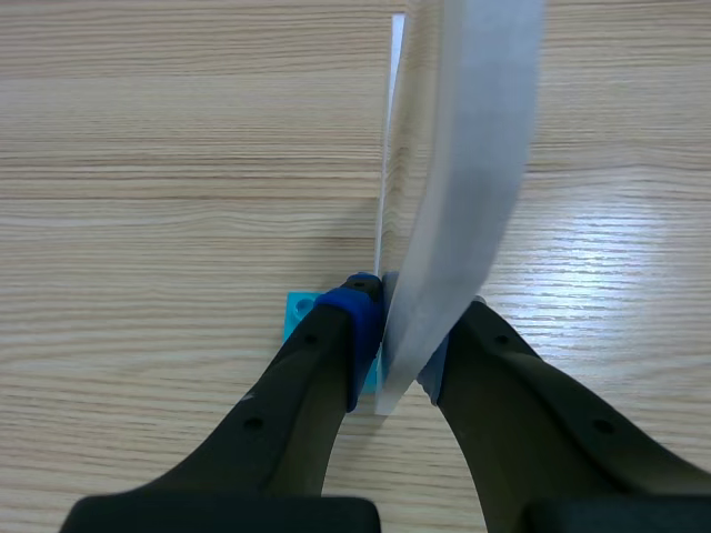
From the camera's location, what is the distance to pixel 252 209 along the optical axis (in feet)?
0.678

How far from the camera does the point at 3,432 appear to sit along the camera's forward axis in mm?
170

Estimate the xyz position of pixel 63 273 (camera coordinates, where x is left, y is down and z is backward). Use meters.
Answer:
(0.136, -0.001, -0.199)

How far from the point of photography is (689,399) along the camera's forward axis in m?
0.156

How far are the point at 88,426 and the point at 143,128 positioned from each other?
15.6 centimetres

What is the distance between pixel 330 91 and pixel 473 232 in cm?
19.3

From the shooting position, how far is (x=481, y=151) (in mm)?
63

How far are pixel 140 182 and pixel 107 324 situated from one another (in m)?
0.076

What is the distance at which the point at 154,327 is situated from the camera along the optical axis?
18.4 cm

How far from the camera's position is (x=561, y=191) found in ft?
0.650

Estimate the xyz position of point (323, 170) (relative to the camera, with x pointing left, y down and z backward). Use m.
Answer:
(0.017, -0.051, -0.213)

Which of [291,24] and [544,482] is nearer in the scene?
[544,482]

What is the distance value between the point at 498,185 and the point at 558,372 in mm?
55

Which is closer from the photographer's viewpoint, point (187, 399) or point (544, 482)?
point (544, 482)

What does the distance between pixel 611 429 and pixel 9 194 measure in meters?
0.278

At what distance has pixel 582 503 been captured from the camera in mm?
57

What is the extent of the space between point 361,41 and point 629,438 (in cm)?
24.6

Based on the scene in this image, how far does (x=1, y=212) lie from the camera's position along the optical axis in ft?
0.718

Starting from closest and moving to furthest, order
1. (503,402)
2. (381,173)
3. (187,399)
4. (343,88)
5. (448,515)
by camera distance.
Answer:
(503,402) → (448,515) → (187,399) → (381,173) → (343,88)

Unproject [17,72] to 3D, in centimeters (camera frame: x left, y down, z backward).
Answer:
(21.1, -12.5, -26.7)

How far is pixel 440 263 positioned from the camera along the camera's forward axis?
80 millimetres

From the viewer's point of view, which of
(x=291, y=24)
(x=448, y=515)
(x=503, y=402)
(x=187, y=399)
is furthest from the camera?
(x=291, y=24)

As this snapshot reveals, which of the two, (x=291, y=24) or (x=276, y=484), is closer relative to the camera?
(x=276, y=484)
